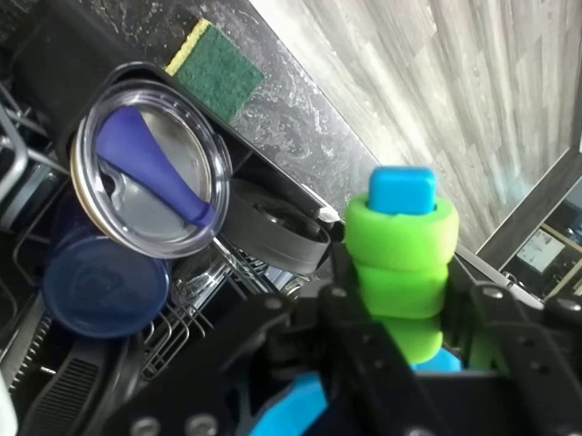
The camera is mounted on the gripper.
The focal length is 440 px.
Estimate, in the real 3D scene, the distance from the spot at pixel [126, 220] to the spot at pixel [355, 69]. Answer: 186.8 cm
Depth-wise, the spot at pixel [545, 66] or the spot at pixel [355, 69]: which comes first? Answer: the spot at pixel [355, 69]
Distance of the spot at pixel [442, 277] from the lens? Answer: 14.8 cm
If I'm looking through this camera, how far away is the spot at pixel [274, 366]? Answer: 9.7 cm
Which of the spot at pixel [412, 37] and the spot at pixel [126, 220] is at the greater distance from the camera? Answer: the spot at pixel [412, 37]
How far are the spot at pixel [274, 366] and the spot at pixel [442, 277] from each other? Answer: 7.6 cm
